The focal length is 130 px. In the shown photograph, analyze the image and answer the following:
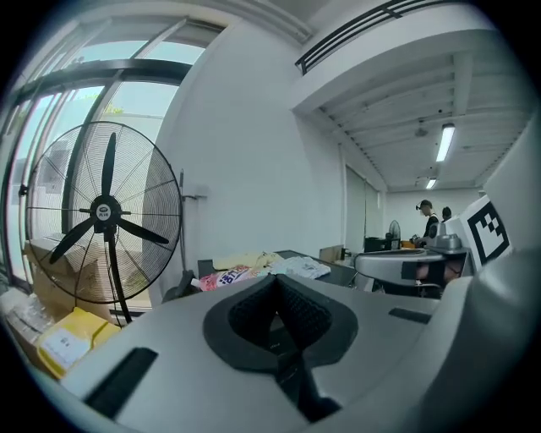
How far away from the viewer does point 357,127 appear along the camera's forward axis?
1.597 meters

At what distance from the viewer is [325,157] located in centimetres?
158.3

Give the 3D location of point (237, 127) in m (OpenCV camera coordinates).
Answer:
(-0.265, -0.702, 0.892)

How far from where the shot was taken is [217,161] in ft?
2.691

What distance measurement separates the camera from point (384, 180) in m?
3.561

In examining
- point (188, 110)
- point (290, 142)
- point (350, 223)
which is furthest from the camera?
point (350, 223)

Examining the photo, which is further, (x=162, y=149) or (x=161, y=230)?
(x=162, y=149)

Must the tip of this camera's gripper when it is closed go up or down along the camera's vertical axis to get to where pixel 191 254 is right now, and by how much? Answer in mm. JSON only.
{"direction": "down", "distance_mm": 206}

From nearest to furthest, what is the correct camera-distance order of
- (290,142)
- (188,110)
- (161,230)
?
(161,230)
(188,110)
(290,142)

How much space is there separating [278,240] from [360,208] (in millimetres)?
2621

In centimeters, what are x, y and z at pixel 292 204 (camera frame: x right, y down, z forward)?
(21.0, -10.1, 121.4)

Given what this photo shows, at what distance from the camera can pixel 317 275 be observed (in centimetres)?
43.9

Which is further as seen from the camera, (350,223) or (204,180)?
(350,223)

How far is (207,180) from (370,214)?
4.171 meters

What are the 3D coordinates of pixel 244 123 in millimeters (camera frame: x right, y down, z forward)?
(-218, -756, 922)

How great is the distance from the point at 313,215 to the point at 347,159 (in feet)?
5.432

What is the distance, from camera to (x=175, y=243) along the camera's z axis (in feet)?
1.875

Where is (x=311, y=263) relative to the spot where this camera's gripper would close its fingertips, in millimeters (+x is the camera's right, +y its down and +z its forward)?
(164, 155, 402)

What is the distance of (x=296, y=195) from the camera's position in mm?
1243

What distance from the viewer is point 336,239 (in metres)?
1.719

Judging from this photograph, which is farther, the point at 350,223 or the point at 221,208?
the point at 350,223

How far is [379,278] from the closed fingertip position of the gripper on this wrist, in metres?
0.119

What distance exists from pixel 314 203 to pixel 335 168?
795 millimetres

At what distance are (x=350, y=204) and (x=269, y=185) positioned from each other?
202.5 cm

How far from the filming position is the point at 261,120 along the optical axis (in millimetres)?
1011

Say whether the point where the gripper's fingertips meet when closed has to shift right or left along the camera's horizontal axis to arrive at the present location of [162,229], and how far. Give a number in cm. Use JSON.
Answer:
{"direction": "left", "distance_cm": 55.8}

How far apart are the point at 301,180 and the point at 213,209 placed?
0.904m
